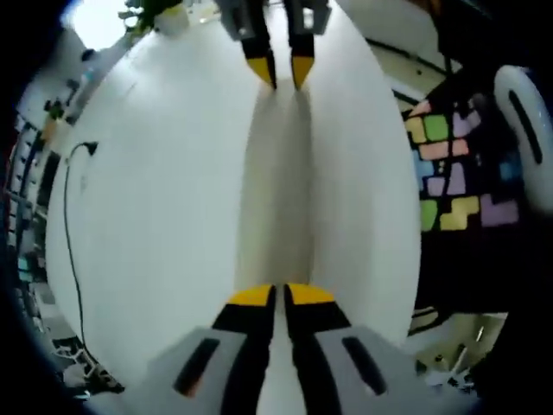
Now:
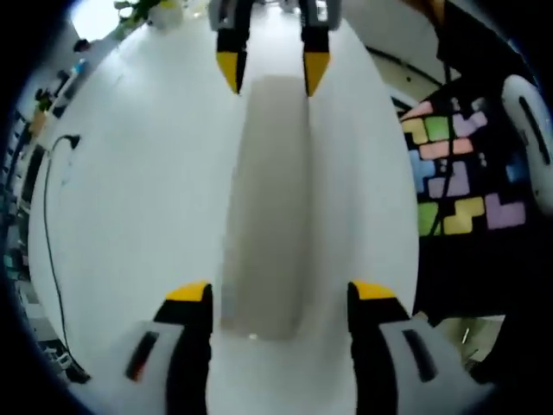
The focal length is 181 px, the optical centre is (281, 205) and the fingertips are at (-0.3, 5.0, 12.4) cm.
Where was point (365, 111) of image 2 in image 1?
[368, 109]
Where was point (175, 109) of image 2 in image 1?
[189, 112]
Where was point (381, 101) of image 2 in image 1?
[384, 98]
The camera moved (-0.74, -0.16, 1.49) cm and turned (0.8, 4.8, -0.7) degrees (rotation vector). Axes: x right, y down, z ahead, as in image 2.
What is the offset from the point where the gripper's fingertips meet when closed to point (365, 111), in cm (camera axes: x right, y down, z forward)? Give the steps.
In image 1: (368, 109)
Lens distortion: too large to triangulate
Estimated depth ~ 17.8 cm
Right of the camera ~ 9.9 cm
Down from the camera ~ -11.3 cm
From the fingertips = (right, down, depth) - fingertips = (9.9, -11.3, 17.8) - (-0.3, 5.0, 12.4) = (10.2, -16.3, 5.4) cm
Would closing now pinch that exact spot? no
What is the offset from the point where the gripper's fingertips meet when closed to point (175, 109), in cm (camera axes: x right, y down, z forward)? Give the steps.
In image 1: (189, 112)
Lens distortion: too large to triangulate
Estimated depth ~ 17.5 cm
Right of the camera ~ -13.3 cm
Down from the camera ~ -12.1 cm
From the fingertips = (right, down, depth) - fingertips = (-13.3, -12.1, 17.5) - (-0.3, 5.0, 12.4) = (-13.0, -17.1, 5.1) cm
Would closing now pinch that exact spot? no
